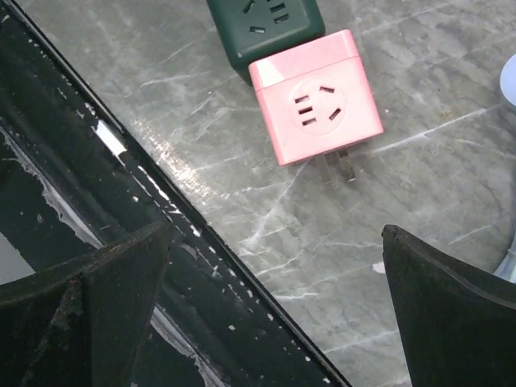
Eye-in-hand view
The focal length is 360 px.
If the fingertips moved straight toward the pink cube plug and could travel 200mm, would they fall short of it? no
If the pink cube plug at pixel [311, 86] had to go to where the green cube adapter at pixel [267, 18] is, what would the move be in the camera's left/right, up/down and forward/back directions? left: 24mm / up: 37mm / forward: 1mm
